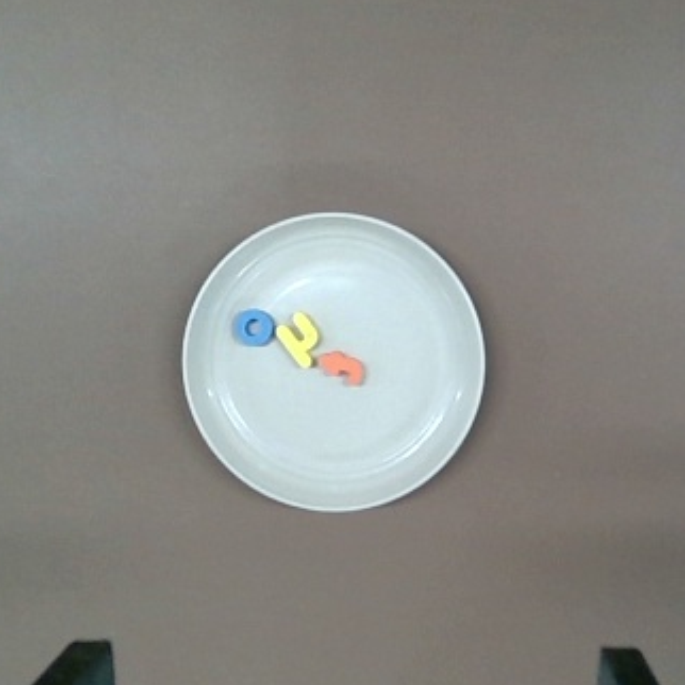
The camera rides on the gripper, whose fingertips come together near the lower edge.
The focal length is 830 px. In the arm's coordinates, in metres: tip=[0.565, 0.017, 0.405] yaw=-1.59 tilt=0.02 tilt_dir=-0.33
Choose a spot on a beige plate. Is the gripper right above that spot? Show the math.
Beige plate: pixel (424, 449)
Going straight down, the gripper lands at: (393, 394)
Error right in the image ≈ 0.021 m
Error up in the image ≈ -0.039 m
Image right, in the arm's axes = (cos(yaw), sin(yaw)) = (cos(-1.59), sin(-1.59)) = (-0.019, -1.000)
Image up, in the arm's axes = (-sin(yaw), cos(yaw)) = (1.000, -0.019)
Move = error right × image right + error up × image up = 0.021 × (-0.019, -1.000) + (-0.039) × (1.000, -0.019) = (-0.039, -0.020) m
New position = tip + move = (0.565, 0.017) + (-0.039, -0.020) = (0.526, -0.003) m
Distance to move = √((-0.039)² + (-0.020)²) = 0.044 m
Lined up (within 0.02 m)? 0.044 ≥ 0.02, so no
